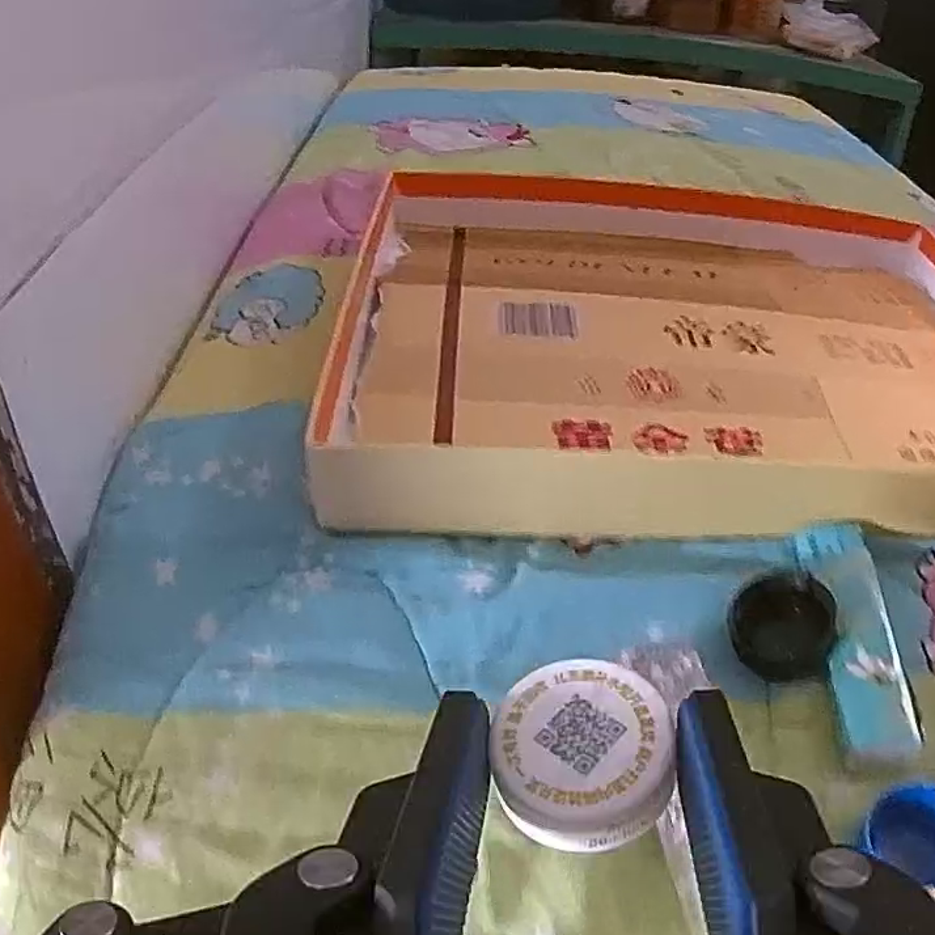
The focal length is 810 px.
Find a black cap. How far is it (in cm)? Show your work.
Location: (783, 623)
Edges: (726, 631), (837, 623)
Span in pixels = sqrt((837 - 726)^2 + (631 - 623)^2) = 111 px
True span: about 3.1 cm
Depth = focal length * true span / span in pixels = 810 * 3.1 / 111 = 22.6 cm
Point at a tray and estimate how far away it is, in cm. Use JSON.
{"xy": [702, 503], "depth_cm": 23.8}
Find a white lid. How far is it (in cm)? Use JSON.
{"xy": [584, 754], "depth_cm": 11.4}
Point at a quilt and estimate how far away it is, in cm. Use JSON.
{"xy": [283, 641], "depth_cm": 20.2}
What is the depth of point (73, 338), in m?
0.22
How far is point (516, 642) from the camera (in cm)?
21.0
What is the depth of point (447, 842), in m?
0.09
